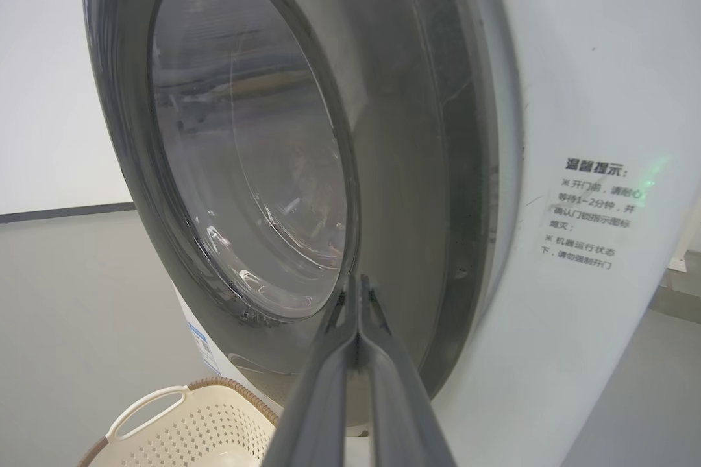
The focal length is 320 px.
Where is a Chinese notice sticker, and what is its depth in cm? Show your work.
Location: (596, 202)
Edges: (581, 265), (604, 161)
Apparent size = √((604 − 581)² + (265 − 161)²) = 107 px
Real size ≈ 3.6 cm
Distance = focal length × real size ÷ apparent size = 320 × 3.6 ÷ 107 = 10.8 cm
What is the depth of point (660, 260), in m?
0.098
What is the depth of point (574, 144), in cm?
10.0
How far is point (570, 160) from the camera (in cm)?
10.2
